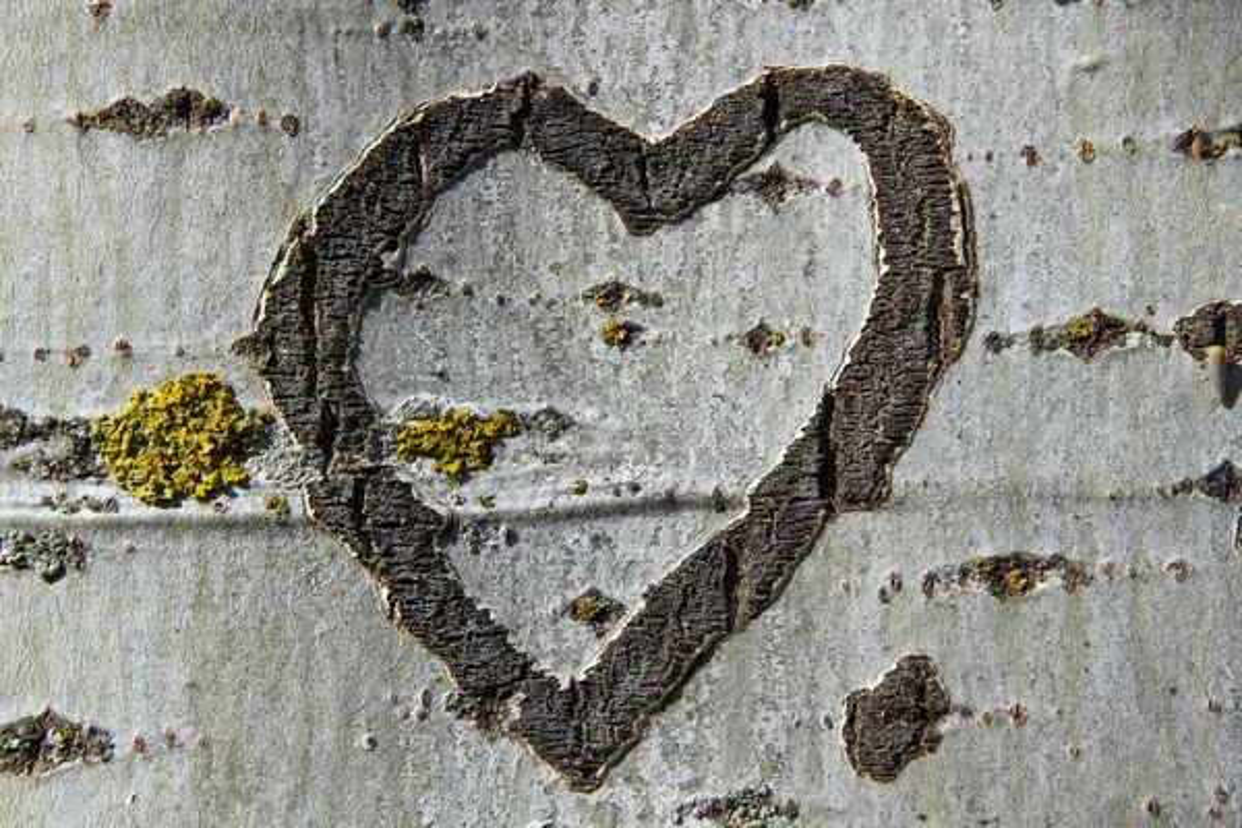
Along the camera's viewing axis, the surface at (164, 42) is 37.3 cm out.
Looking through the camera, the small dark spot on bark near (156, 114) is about 37.2 cm away.
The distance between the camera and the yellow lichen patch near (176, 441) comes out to 37.1 cm.
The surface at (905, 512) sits 37.5 cm from the camera.
